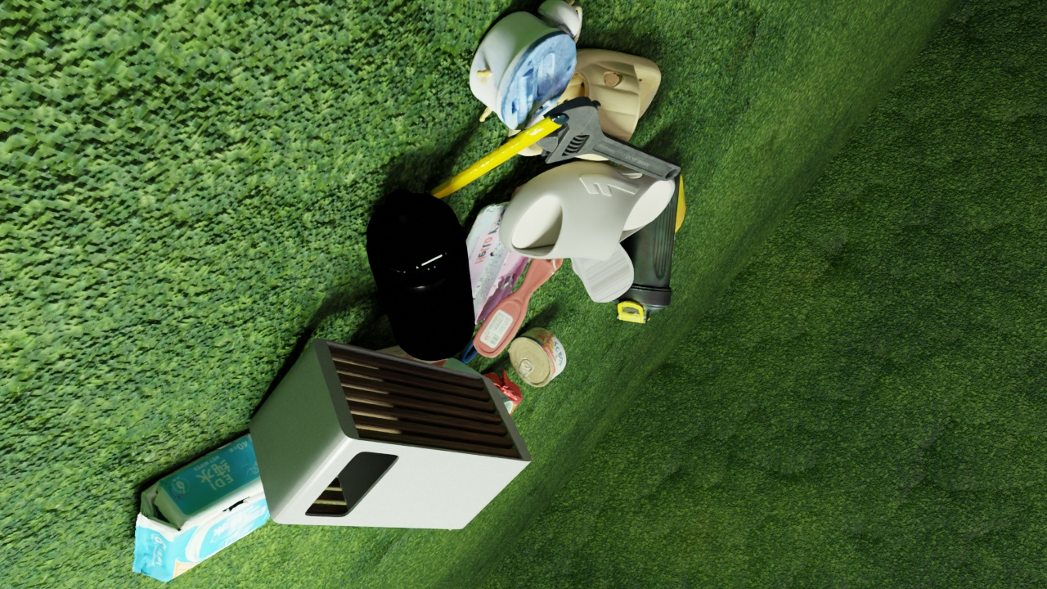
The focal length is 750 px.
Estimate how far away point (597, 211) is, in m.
0.797
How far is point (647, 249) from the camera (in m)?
1.024
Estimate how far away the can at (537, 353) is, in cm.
117.9
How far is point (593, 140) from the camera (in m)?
0.742
